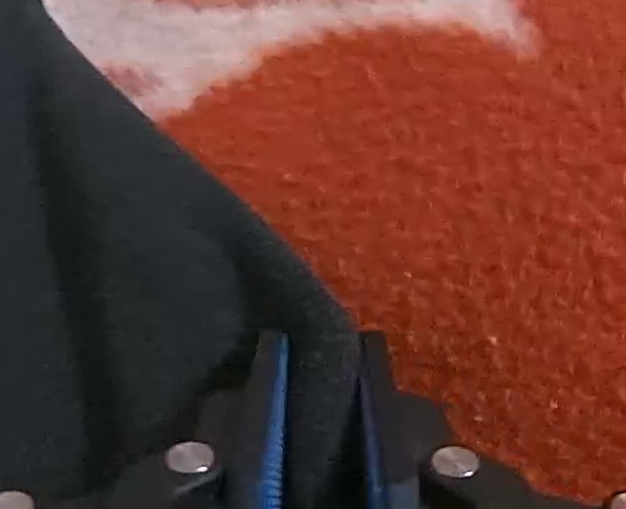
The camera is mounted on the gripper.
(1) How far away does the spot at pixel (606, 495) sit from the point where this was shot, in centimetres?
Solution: It's roughly 10.9 centimetres from the lens.
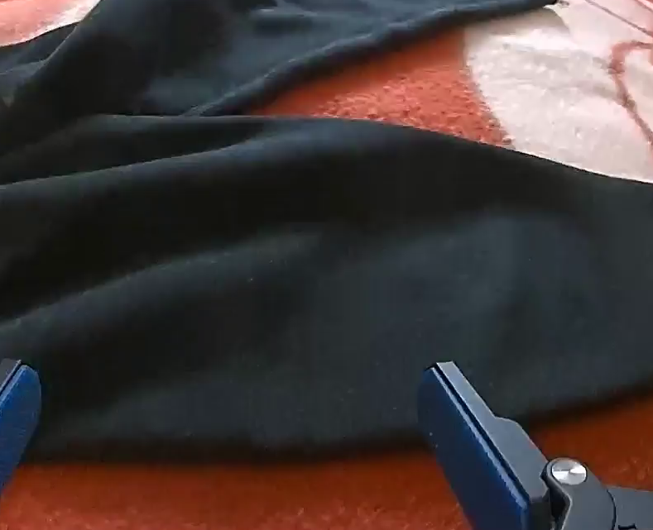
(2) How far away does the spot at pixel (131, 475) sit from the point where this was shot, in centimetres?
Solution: It's roughly 17.6 centimetres from the lens.
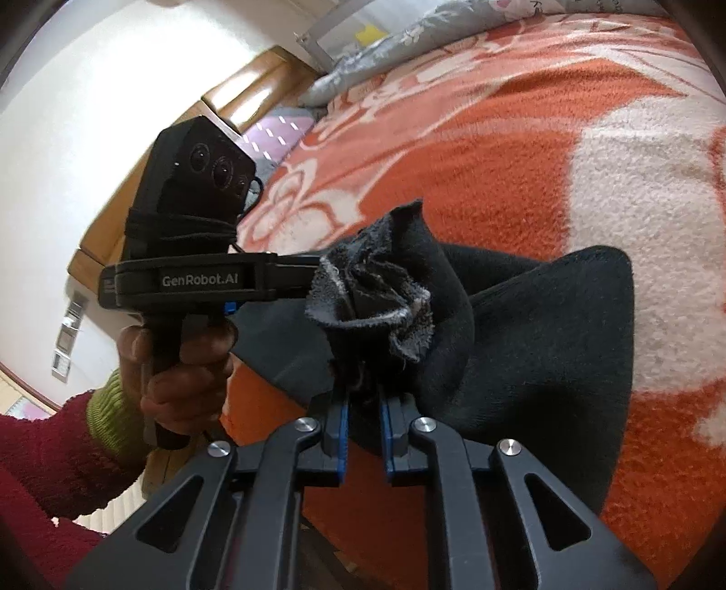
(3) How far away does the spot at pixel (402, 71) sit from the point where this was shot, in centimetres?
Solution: It's roughly 70.3 centimetres from the lens.
